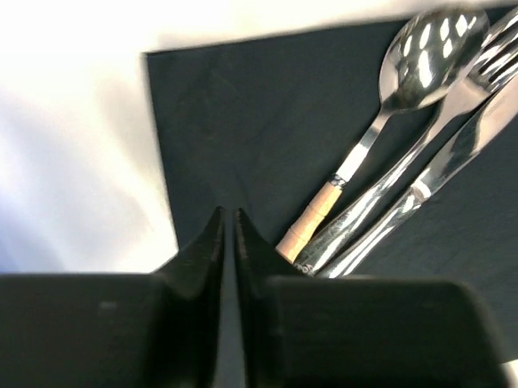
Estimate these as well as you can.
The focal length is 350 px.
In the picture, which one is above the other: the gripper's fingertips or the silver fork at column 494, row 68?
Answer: the silver fork at column 494, row 68
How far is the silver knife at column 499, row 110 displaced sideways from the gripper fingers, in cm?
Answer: 13.5 cm to the right
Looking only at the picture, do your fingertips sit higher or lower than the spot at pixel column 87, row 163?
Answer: lower
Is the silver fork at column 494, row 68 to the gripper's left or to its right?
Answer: right
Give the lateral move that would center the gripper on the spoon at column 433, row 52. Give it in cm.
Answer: 9.0 cm to the right
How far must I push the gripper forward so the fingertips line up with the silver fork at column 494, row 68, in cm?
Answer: about 6.4 cm
